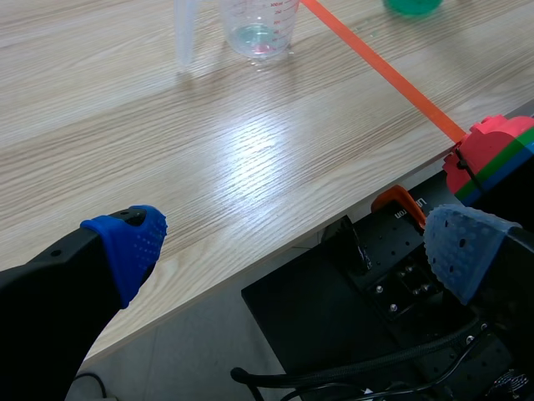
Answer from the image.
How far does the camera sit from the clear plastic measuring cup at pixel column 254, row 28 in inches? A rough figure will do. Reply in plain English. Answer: The depth of the clear plastic measuring cup at pixel column 254, row 28 is 13 inches.
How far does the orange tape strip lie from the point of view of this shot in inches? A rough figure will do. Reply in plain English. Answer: The orange tape strip sits 13 inches from the camera.
